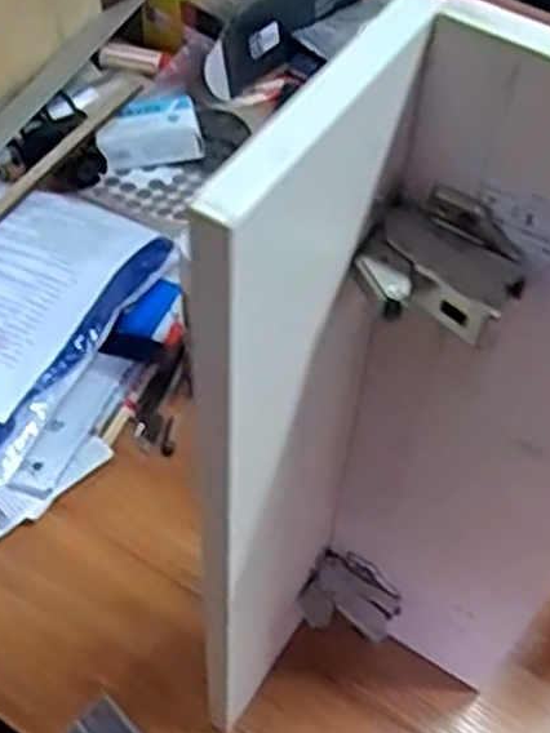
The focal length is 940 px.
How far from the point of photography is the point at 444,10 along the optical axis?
0.372 metres

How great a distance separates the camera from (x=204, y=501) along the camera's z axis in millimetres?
455

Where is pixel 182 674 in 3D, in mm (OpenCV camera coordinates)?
(-75, 251, 773)

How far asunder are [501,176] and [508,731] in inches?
21.00

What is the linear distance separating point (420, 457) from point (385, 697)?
28.7 cm

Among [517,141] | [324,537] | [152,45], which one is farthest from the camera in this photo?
[152,45]

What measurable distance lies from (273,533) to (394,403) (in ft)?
0.459

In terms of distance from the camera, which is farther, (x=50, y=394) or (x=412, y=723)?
(x=50, y=394)

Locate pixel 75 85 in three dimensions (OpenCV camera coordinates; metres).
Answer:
(-0.251, -0.353, 1.176)

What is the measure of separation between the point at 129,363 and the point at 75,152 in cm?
28.3

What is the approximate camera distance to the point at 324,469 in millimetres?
627

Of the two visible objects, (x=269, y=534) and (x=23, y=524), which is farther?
(x=23, y=524)

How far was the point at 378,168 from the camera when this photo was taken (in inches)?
15.97

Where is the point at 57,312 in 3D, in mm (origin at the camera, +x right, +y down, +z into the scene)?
(-207, -51, 893)

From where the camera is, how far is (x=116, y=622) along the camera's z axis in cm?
80.4

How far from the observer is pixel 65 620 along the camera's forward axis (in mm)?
810

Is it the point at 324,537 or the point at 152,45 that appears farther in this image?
the point at 152,45

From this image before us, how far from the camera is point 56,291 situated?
2.991 feet

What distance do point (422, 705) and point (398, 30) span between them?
0.590 m

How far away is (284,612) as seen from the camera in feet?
2.456

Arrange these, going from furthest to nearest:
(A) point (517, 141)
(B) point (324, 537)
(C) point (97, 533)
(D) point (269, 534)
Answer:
(C) point (97, 533)
(B) point (324, 537)
(D) point (269, 534)
(A) point (517, 141)

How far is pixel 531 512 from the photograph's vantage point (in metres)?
0.572

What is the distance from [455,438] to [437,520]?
97mm
